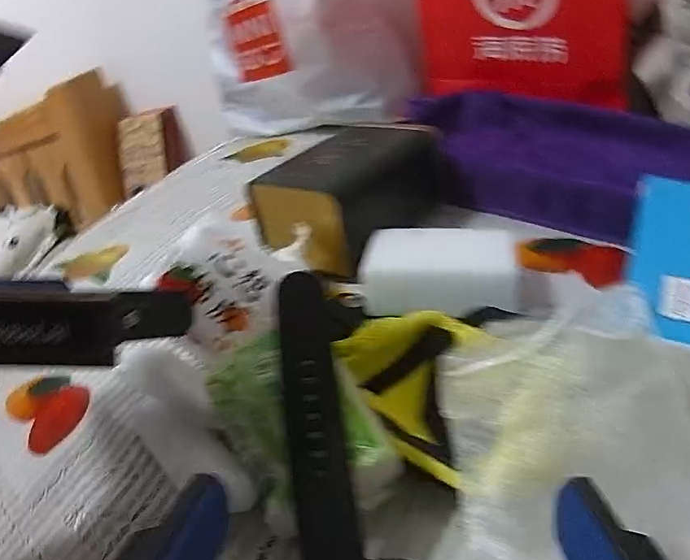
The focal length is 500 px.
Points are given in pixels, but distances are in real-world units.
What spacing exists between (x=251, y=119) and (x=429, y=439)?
560 millimetres

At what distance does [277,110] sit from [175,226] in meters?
0.223

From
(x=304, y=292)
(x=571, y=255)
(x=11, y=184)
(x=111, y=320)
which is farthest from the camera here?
(x=11, y=184)

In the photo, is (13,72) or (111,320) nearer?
(111,320)

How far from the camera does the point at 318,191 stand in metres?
0.285

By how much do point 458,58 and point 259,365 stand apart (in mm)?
468

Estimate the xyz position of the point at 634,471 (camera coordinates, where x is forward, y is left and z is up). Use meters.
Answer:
(0.136, -0.095, -0.061)

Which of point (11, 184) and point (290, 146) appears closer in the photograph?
point (290, 146)

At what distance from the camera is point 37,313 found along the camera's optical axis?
0.126 m

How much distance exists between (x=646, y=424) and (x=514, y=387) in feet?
0.160

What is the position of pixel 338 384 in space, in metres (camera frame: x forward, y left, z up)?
(0.167, 0.002, -0.035)

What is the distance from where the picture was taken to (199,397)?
21.4cm

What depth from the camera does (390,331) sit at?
0.716ft

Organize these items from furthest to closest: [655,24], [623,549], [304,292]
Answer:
1. [655,24]
2. [304,292]
3. [623,549]

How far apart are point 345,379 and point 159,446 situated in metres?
0.111

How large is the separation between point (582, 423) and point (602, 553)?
0.263ft

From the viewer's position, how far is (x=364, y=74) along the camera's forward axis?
537 millimetres

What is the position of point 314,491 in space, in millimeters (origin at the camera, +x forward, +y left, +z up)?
(147, 10, -66)

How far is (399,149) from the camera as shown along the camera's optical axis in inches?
12.73

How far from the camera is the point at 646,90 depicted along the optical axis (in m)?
0.446

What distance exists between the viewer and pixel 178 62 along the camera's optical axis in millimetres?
853

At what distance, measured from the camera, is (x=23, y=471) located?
8.81 inches
